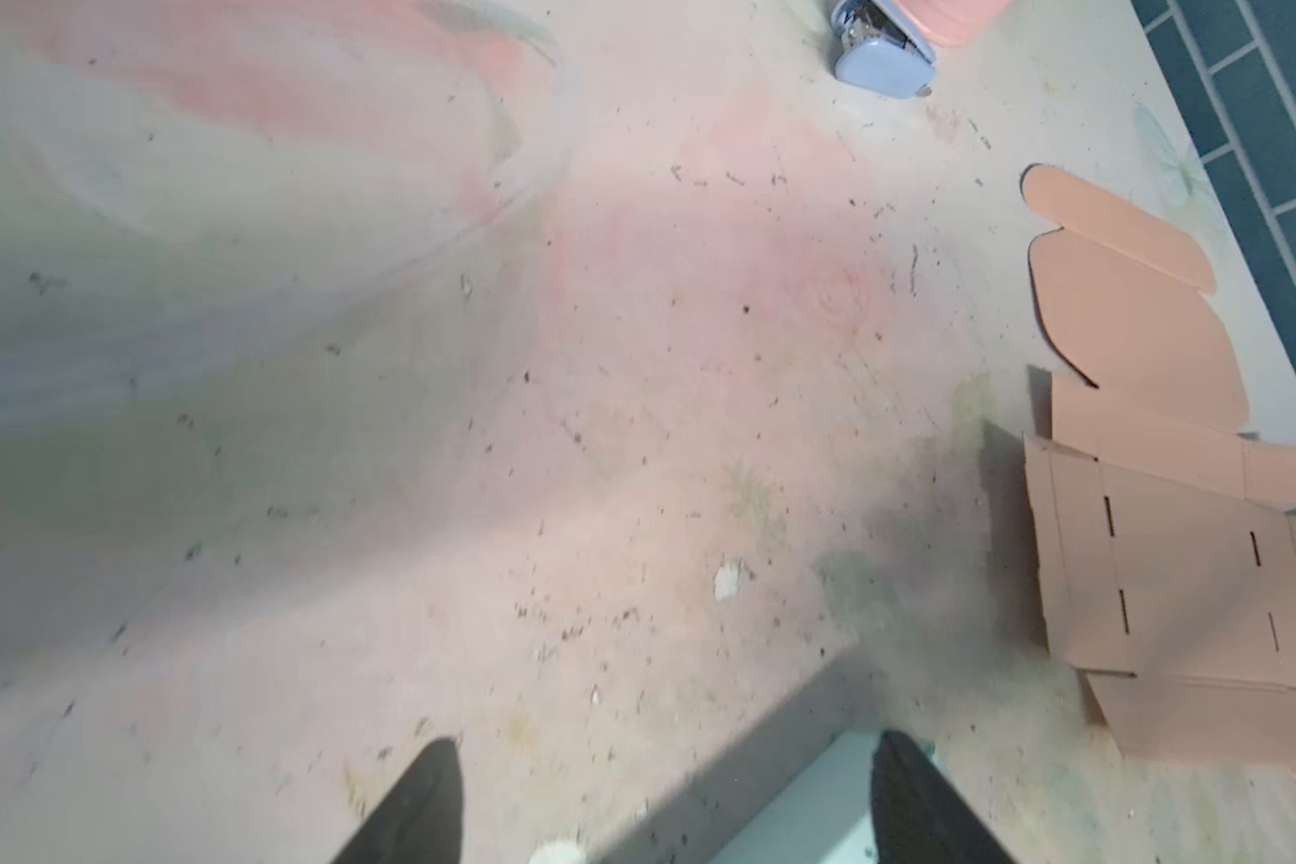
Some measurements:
(1) Say right or left: which way should the small blue sharpener move to be centred horizontally in this photo?
Solution: Left
(2) Estimate the width of the small blue sharpener: is it below 15 centimetres? True or false?
Solution: True
